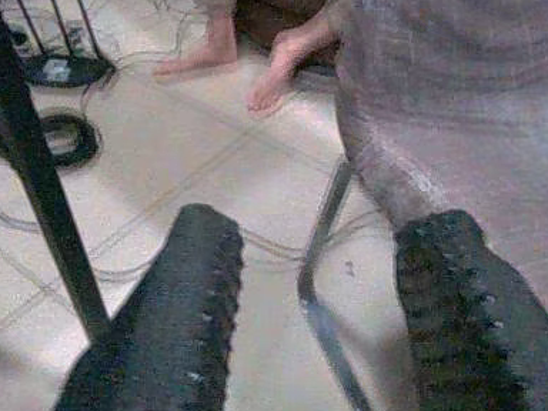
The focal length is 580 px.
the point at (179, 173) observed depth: 118cm
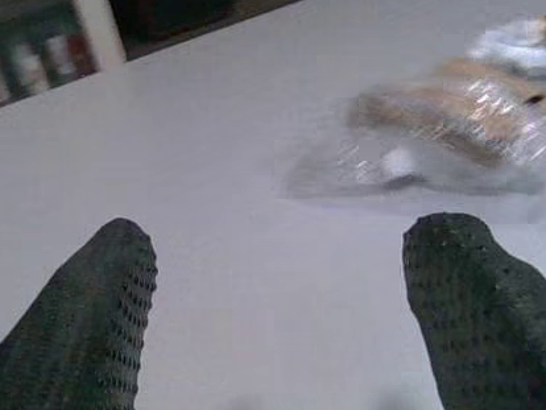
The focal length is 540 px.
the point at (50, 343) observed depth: 6cm
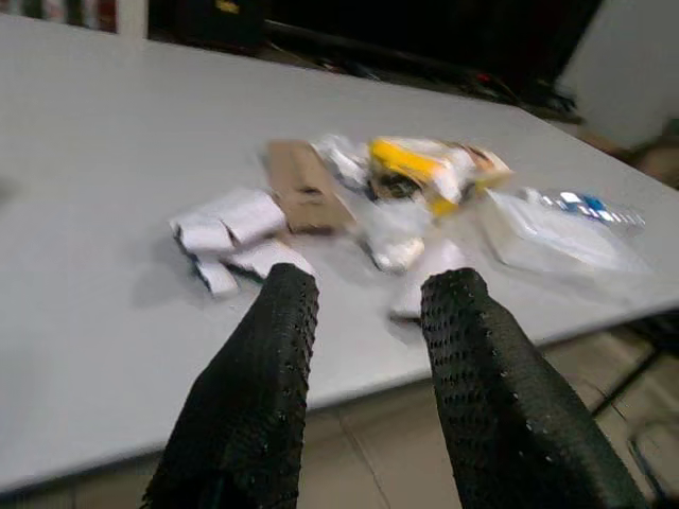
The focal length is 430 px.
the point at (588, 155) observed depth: 92cm
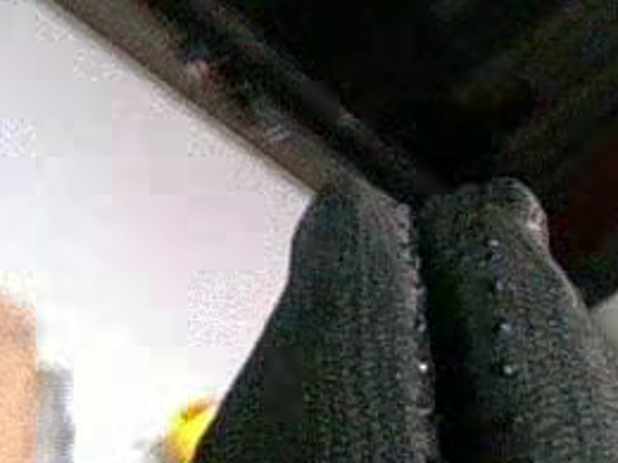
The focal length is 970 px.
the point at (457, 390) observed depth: 7cm
